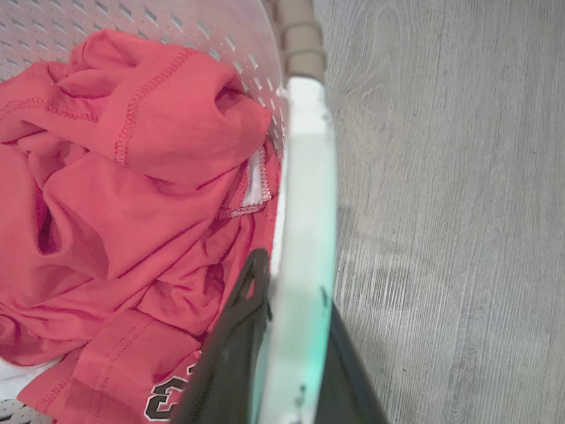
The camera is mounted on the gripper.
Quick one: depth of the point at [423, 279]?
37.7 cm
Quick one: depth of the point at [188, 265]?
16.6 cm
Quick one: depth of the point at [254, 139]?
14.4 cm
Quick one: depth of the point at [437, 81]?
40.1 cm
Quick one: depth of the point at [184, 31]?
13.4 cm
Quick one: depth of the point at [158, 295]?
17.0 cm
